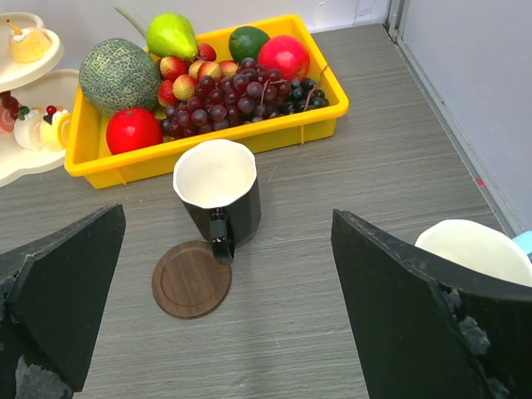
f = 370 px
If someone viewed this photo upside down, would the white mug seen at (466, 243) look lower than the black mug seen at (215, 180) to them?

no

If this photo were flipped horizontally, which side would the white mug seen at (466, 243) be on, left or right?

left

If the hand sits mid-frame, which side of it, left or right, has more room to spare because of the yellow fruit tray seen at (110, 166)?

right

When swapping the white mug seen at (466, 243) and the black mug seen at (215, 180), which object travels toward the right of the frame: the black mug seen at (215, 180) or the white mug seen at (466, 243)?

the black mug

